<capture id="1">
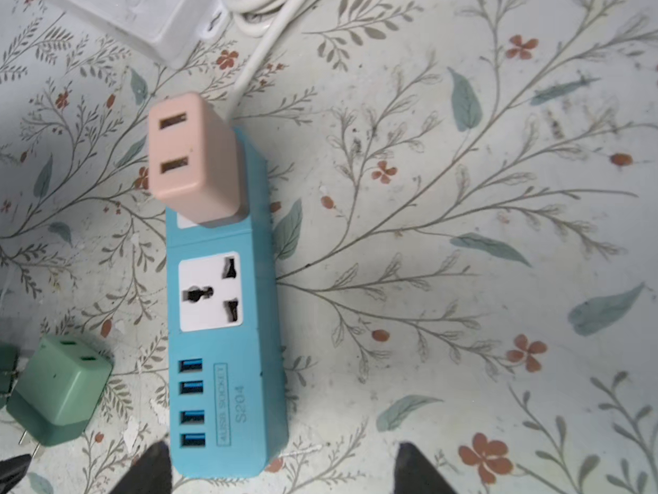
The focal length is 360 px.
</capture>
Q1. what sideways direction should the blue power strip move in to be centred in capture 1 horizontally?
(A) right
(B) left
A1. A

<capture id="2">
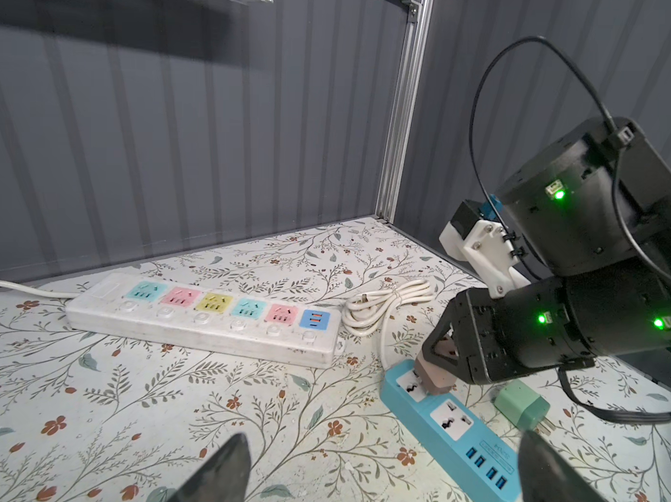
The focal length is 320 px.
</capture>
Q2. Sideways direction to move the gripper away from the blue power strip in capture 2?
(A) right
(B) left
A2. B

